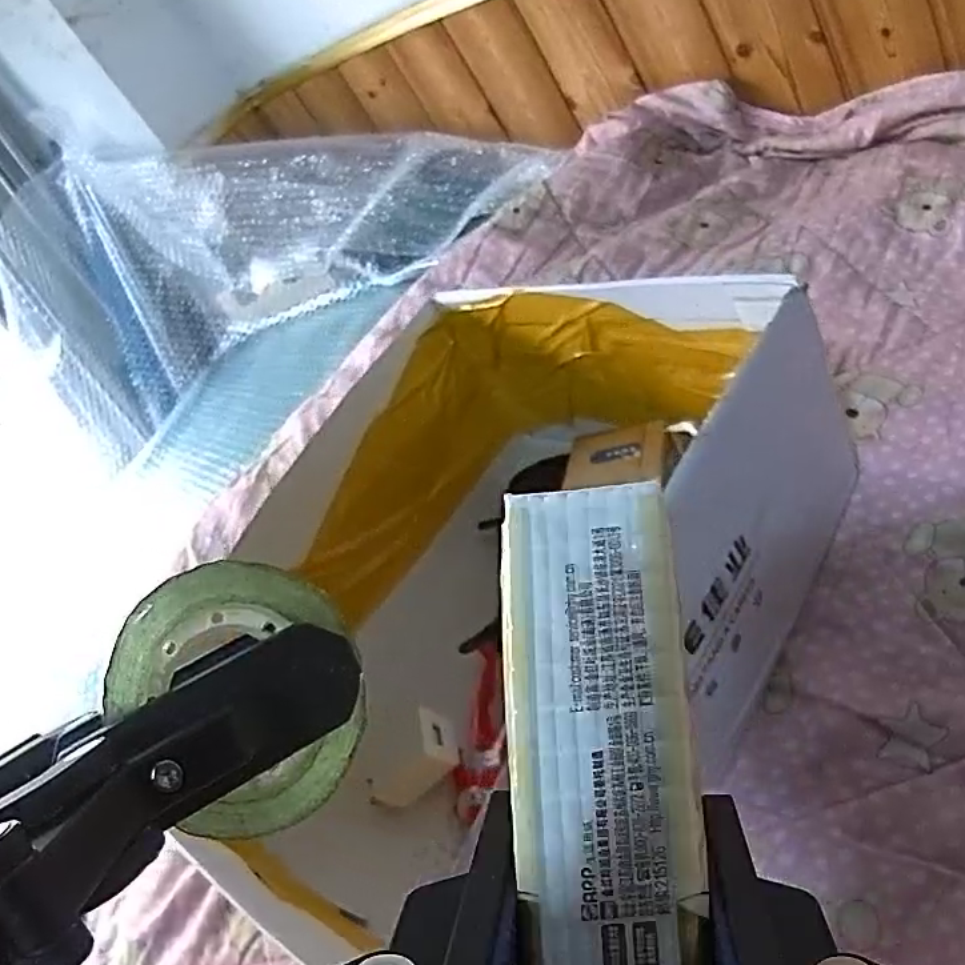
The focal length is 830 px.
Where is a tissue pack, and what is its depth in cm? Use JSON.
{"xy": [604, 736], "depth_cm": 10.3}
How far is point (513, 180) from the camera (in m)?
0.692
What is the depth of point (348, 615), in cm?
43.7
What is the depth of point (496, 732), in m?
0.386
